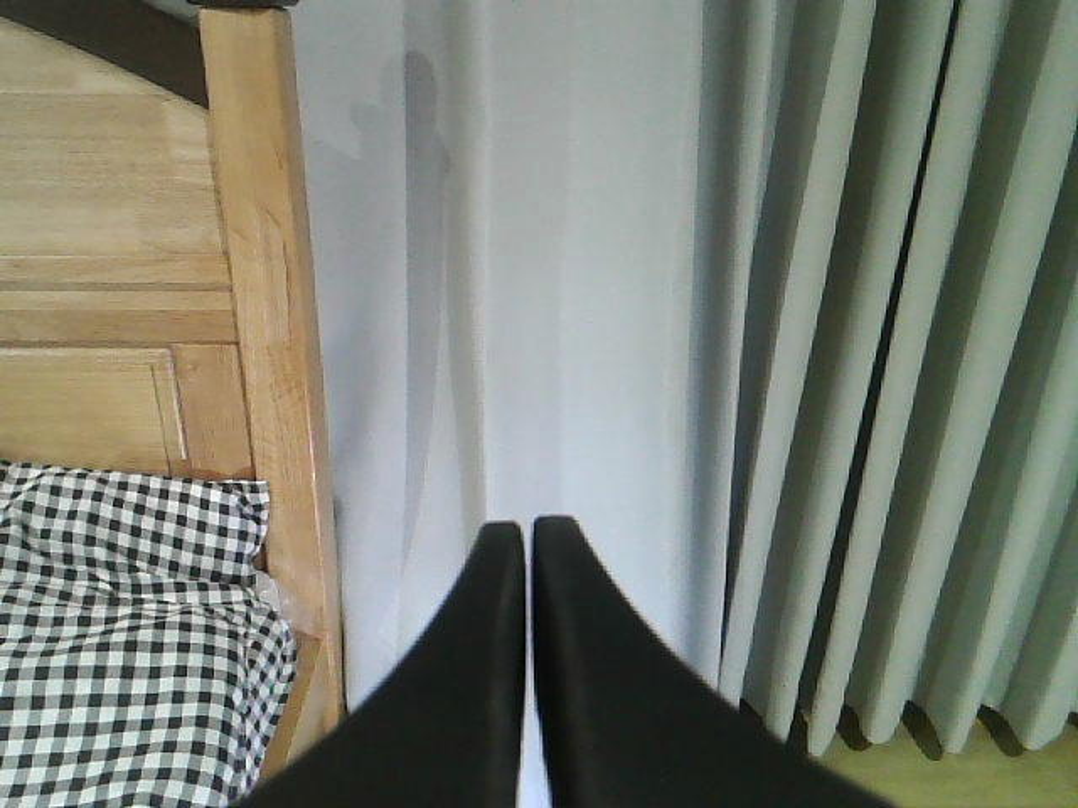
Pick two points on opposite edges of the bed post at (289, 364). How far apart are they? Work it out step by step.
Physical size ~ 7.4 cm
Edges: (243, 368), (320, 362)
Size in pixels = sqrt((320 - 243)**2 + (368 - 362)**2) = 77 px
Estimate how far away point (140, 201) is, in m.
0.75
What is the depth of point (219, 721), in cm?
65.6
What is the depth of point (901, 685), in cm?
124.6
